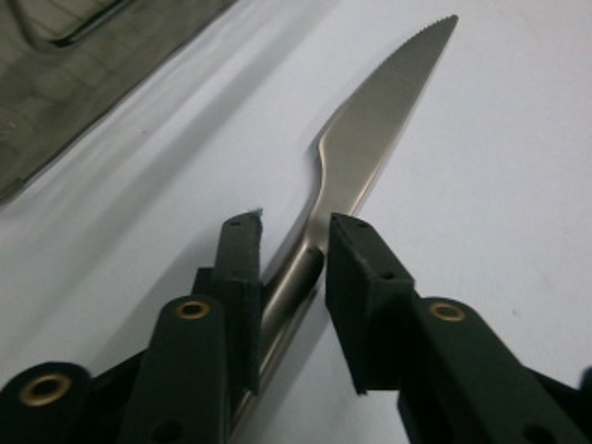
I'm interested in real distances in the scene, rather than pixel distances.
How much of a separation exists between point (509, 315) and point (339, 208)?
64 mm

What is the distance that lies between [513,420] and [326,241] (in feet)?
0.194

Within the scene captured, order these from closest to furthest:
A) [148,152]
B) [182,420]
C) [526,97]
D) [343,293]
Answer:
[182,420], [343,293], [148,152], [526,97]

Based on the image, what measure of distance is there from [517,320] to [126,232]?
0.118 meters

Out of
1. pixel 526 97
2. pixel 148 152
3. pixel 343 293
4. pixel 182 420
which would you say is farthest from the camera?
pixel 526 97

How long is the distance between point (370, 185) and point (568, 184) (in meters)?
0.082

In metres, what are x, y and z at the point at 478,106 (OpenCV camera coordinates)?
(0.069, -0.044, 0.159)

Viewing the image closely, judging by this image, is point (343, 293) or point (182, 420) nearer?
point (182, 420)

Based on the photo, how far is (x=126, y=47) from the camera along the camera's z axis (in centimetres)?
11.3

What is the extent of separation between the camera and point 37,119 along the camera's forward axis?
0.098m

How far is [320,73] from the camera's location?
0.150 m

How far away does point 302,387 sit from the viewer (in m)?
0.105

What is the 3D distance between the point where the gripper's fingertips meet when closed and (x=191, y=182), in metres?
0.038

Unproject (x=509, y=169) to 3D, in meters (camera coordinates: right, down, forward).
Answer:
(0.075, -0.019, 0.149)

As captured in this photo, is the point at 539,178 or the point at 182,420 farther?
the point at 539,178

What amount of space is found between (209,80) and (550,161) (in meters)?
0.127

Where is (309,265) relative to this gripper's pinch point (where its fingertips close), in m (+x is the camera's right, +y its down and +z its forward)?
(0.004, 0.003, -0.014)

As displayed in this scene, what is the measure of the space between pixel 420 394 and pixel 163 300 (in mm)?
68

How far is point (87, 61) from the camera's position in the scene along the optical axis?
10.2 centimetres

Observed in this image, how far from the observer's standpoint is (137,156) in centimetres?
12.1

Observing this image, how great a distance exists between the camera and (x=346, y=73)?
0.500ft

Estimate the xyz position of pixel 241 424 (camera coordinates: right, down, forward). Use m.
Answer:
(-0.012, 0.043, 0.085)

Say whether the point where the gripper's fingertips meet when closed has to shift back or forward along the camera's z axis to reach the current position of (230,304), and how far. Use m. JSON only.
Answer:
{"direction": "back", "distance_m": 0.041}

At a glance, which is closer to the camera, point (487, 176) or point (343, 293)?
point (343, 293)

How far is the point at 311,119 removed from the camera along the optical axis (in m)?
0.140

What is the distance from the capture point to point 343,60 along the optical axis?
0.155m

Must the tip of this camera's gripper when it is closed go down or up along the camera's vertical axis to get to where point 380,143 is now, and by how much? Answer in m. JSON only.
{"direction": "up", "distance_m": 0.032}
